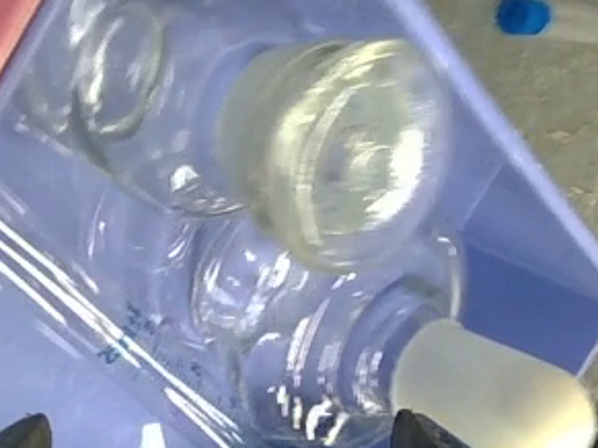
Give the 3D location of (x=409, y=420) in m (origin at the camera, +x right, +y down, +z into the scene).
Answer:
(0.019, 0.034, 0.137)

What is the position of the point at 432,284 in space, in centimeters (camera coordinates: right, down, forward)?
(3.5, 1.7, 21.8)

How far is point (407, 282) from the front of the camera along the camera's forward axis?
0.211m

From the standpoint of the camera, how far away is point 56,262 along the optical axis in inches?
7.97

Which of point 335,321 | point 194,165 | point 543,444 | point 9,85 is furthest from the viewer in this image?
point 335,321

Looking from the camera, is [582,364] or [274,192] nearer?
[274,192]

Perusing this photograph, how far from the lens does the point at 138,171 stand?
15.4cm

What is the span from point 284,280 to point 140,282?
46 mm

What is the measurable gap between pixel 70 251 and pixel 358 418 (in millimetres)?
87

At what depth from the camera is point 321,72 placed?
4.78 inches

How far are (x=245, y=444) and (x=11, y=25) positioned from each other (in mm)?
199

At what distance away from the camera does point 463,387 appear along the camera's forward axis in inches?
7.38

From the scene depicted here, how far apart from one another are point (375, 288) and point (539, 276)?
0.111 m

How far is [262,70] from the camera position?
131 millimetres

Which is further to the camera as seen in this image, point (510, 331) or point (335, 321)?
point (510, 331)

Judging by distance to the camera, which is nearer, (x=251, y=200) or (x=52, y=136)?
(x=251, y=200)

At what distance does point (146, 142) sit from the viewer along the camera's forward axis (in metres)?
0.149

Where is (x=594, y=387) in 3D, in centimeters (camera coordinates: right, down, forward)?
(17.3, 9.7, 47.9)

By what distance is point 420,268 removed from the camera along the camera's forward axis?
0.217m

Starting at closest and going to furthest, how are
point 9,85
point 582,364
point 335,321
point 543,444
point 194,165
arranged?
1. point 9,85
2. point 194,165
3. point 543,444
4. point 335,321
5. point 582,364

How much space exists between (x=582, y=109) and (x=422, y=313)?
0.604 feet

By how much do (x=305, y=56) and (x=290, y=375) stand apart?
9.9cm

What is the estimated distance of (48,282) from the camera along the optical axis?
0.203 metres
